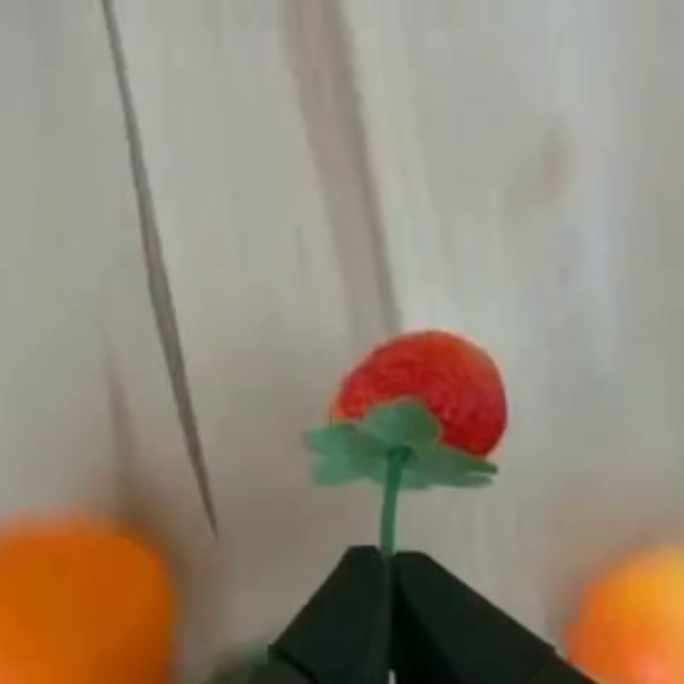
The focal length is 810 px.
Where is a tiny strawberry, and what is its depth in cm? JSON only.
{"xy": [425, 365], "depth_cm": 11.4}
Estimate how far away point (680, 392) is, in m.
0.157
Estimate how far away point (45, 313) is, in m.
0.155
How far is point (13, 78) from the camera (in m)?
0.153
